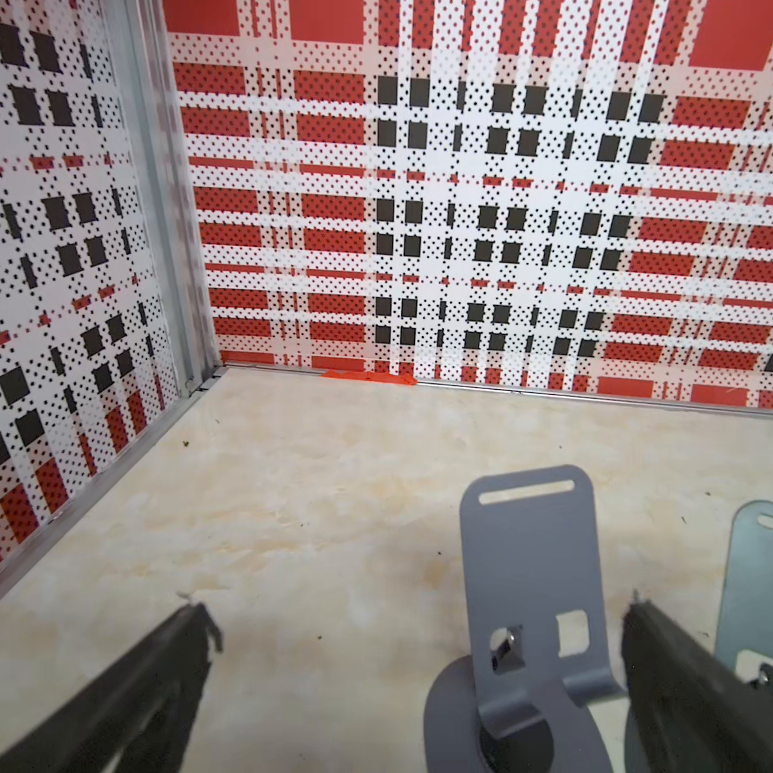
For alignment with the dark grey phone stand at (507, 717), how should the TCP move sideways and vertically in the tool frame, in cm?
Before approaching the dark grey phone stand at (507, 717), the arm must first move 3.3 cm to the right and 7.9 cm down.
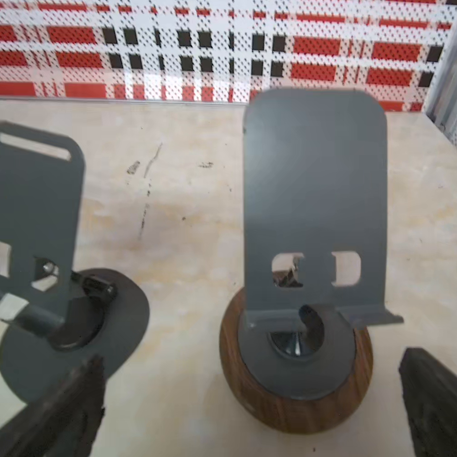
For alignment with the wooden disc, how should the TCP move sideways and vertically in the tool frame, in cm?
Before approaching the wooden disc, the arm must first move 2.1 cm to the right and 7.6 cm down.
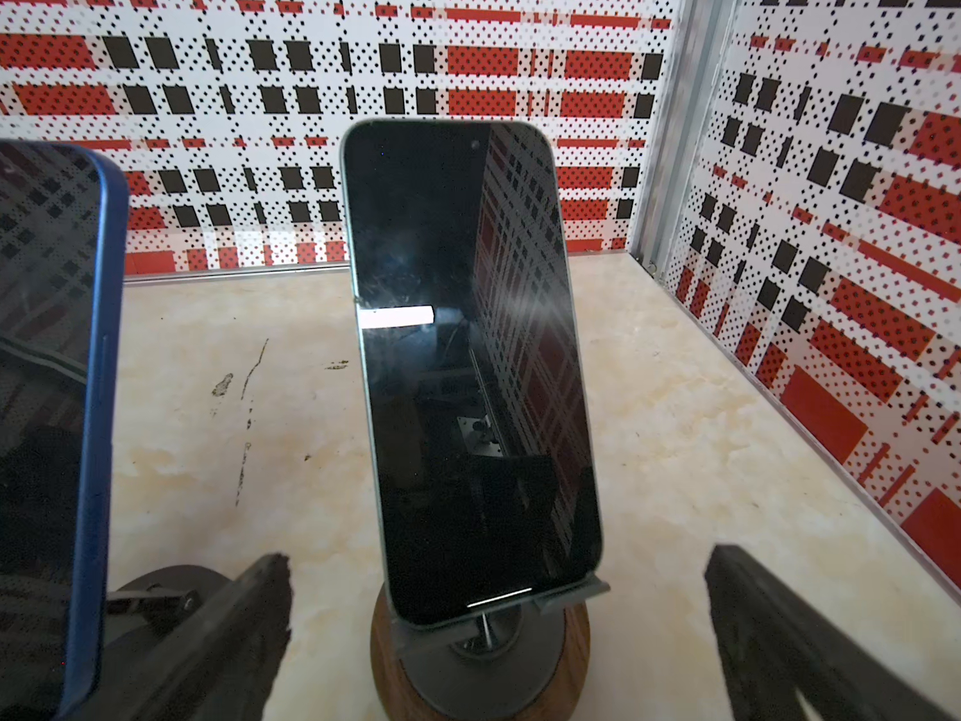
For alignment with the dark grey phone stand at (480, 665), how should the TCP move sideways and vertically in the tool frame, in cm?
Before approaching the dark grey phone stand at (480, 665), the arm must first move 0.6 cm to the left and 9.7 cm down.
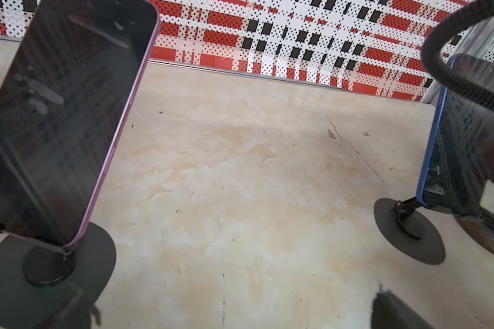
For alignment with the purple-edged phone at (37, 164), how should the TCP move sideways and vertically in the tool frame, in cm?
Before approaching the purple-edged phone at (37, 164), the arm must first move 10.7 cm to the left and 0.3 cm up.
